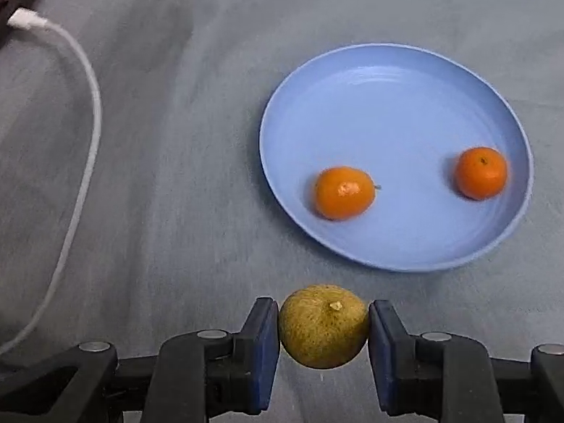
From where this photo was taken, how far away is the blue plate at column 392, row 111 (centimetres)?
About 40.1 cm.
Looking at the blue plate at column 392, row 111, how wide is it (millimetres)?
About 190 mm.
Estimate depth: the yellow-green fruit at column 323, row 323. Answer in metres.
Approximately 0.131 m.
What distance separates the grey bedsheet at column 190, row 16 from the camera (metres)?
It's roughly 0.423 m from the lens.
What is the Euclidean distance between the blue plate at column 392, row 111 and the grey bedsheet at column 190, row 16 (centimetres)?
Somewhere around 18.4 cm.
